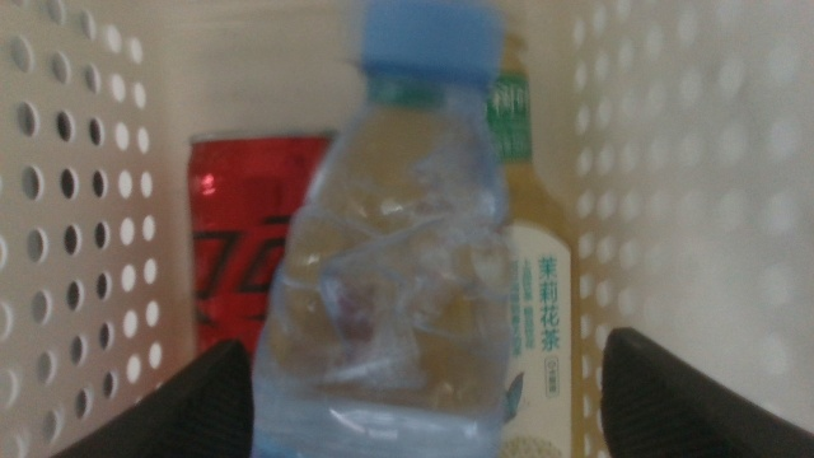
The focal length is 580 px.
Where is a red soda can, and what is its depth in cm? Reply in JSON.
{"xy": [243, 242], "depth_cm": 19.7}
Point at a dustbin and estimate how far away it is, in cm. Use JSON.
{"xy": [76, 191], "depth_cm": 18.0}
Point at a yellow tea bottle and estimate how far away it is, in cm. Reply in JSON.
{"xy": [541, 293], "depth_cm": 21.4}
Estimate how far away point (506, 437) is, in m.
0.212
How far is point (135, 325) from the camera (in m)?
0.204
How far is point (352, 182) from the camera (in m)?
0.194
